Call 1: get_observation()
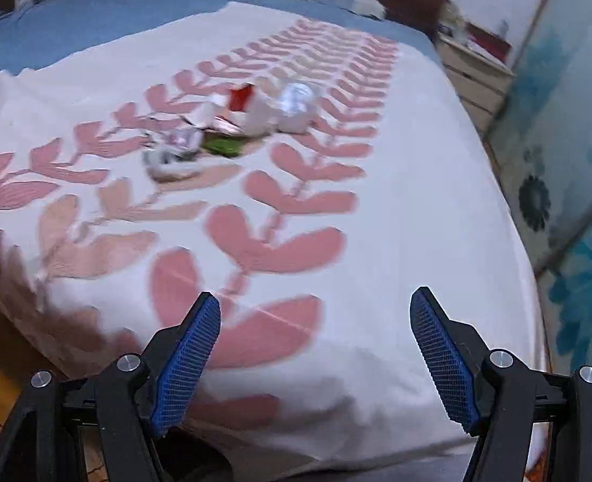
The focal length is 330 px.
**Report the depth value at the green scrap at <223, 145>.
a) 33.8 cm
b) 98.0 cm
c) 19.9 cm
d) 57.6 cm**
a

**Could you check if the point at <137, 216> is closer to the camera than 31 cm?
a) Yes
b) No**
a

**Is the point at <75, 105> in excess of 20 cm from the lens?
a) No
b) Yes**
b

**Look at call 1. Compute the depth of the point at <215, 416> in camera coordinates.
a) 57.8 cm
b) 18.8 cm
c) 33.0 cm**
b

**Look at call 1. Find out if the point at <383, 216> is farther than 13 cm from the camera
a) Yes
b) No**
a

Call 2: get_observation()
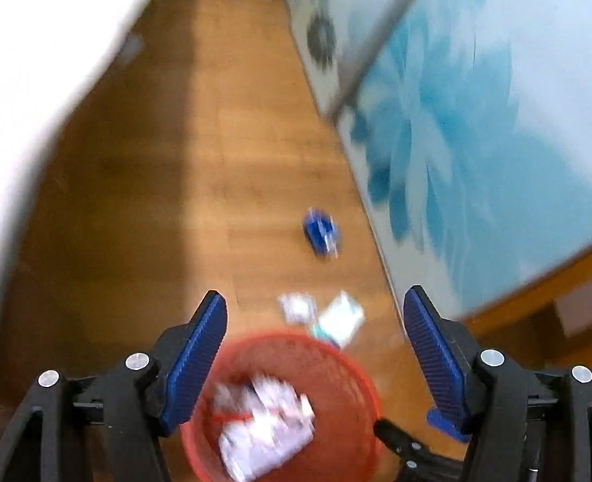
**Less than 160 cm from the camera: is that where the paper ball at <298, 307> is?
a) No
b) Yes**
b

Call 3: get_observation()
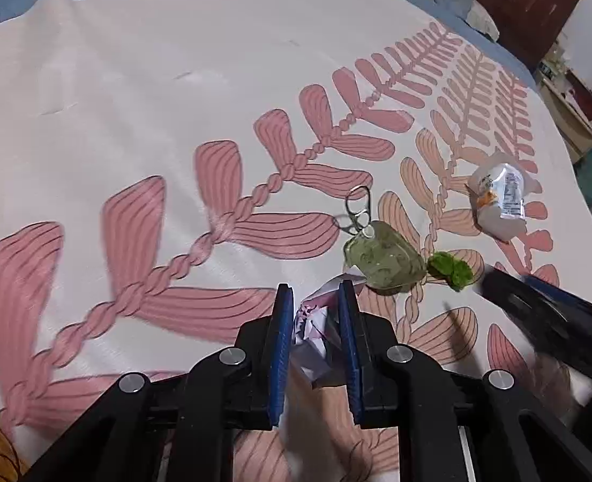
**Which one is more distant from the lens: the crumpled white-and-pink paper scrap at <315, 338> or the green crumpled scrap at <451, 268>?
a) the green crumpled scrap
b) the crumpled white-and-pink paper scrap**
a

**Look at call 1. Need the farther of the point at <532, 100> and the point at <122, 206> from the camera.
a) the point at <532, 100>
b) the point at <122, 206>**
a

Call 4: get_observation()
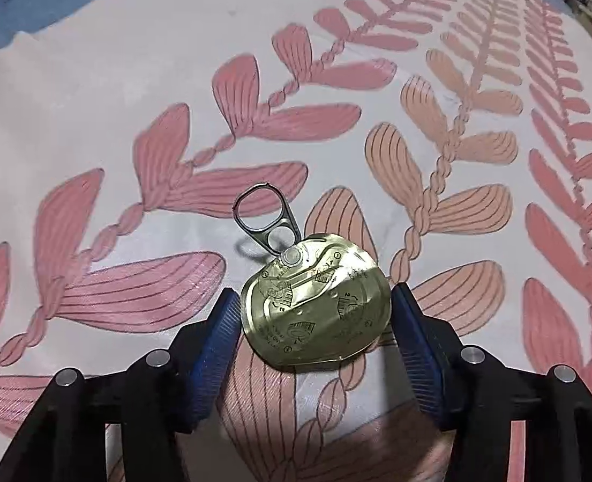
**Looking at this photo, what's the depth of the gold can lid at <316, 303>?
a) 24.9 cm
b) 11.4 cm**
b

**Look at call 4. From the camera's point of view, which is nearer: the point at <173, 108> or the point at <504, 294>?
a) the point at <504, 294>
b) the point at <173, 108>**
a

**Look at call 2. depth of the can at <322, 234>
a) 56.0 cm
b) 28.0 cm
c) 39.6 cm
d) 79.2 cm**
d

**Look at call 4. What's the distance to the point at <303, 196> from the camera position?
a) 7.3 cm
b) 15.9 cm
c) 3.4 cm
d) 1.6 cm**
b

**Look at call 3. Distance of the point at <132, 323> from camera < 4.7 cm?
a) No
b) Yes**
a

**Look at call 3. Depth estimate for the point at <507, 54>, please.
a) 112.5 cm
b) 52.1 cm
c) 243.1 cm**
a

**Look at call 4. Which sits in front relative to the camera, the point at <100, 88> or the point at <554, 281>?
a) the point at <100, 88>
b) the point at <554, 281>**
b

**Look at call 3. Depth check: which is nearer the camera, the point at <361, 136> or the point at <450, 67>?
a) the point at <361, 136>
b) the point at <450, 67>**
a

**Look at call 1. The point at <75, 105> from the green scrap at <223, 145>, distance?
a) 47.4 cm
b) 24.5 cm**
b

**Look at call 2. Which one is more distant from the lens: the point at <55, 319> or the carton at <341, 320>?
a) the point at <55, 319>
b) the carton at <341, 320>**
b

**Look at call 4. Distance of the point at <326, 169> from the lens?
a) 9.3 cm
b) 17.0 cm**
b

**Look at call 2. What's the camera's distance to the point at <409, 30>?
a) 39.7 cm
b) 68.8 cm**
b

